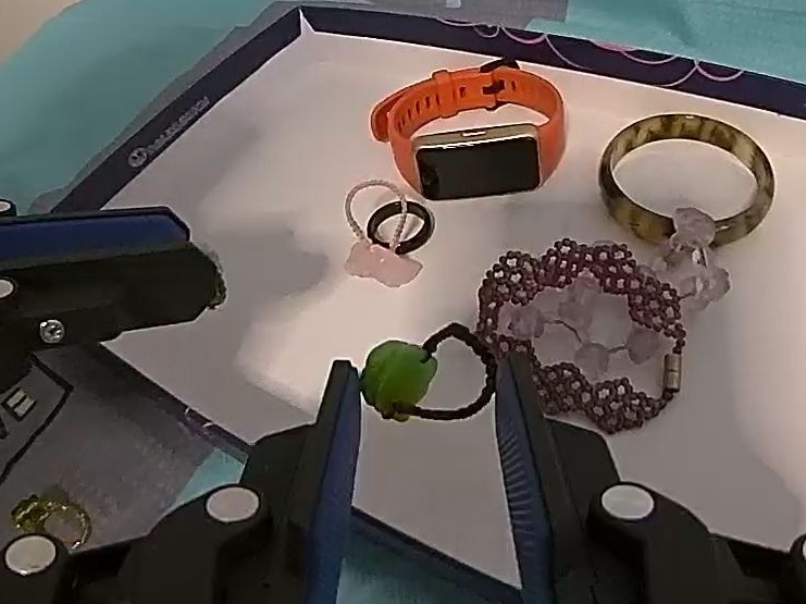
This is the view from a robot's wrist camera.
On screen, must the watch move down or up to reach the green bead? Answer: down
If someone dragged the watch to the green bead, would that drag bring the object closer to the camera or farther from it? Answer: closer
Quick check: is the green bead too wide for fingers that open to 1.1 in? Write 1 for yes and 0 for no. Answer: 0
